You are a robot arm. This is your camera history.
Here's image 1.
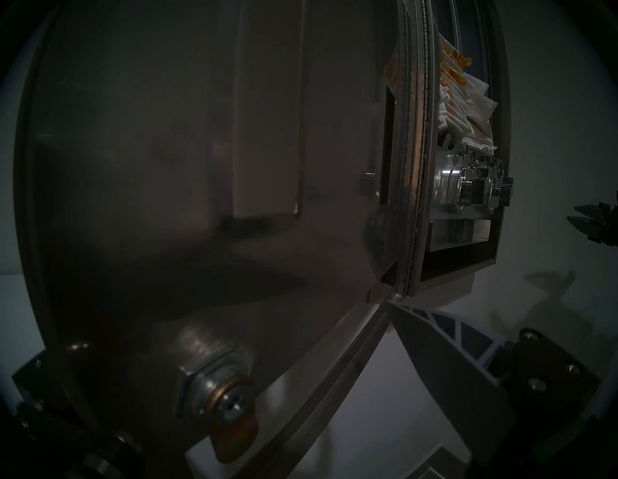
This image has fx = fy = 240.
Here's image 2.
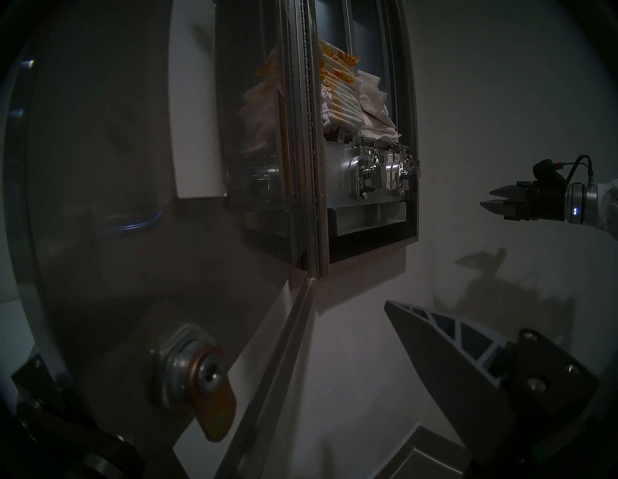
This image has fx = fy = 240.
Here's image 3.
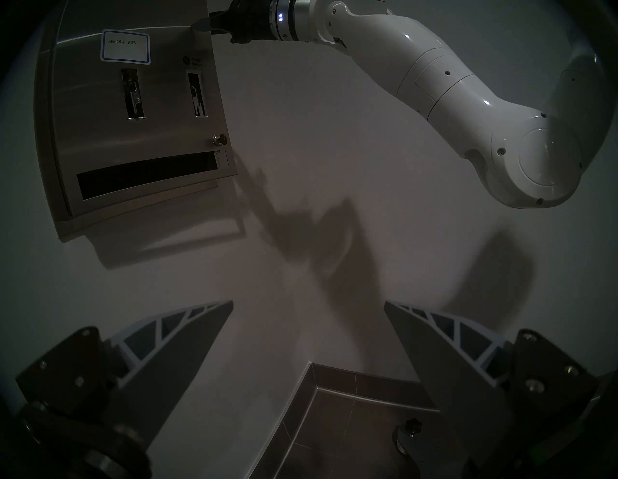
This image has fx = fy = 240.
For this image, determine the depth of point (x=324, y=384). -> 1062 mm.
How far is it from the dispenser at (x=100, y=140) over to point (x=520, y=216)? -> 877 mm.
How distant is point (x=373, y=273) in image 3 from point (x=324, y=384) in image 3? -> 667 mm.
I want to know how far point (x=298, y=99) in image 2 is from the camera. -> 281 mm.
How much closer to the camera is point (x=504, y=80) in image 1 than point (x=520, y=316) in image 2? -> 214 mm.
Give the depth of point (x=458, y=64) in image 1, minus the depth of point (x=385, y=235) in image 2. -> -167 mm.
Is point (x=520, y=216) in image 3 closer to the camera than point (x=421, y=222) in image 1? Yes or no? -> No.
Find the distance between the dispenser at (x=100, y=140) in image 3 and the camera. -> 284 mm.
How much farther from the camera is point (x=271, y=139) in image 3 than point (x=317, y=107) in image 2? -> 430 mm.
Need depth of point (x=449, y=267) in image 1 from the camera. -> 337 mm.
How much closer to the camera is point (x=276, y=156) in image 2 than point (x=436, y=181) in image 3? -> 311 mm.
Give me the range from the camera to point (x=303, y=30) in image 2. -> 266 mm.
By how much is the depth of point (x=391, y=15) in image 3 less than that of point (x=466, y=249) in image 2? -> 434 mm.
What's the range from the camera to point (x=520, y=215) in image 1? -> 583 mm.
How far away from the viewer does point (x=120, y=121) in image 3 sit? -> 308 mm.
